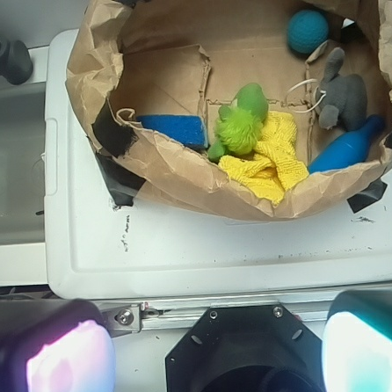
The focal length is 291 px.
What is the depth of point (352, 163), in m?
0.248
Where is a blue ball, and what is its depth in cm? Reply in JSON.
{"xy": [308, 32], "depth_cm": 26.4}
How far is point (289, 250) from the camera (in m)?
0.285
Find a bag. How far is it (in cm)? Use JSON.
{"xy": [169, 172], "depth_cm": 17.3}
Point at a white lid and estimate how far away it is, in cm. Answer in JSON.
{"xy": [247, 251], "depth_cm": 28.7}
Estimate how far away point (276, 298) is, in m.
0.282
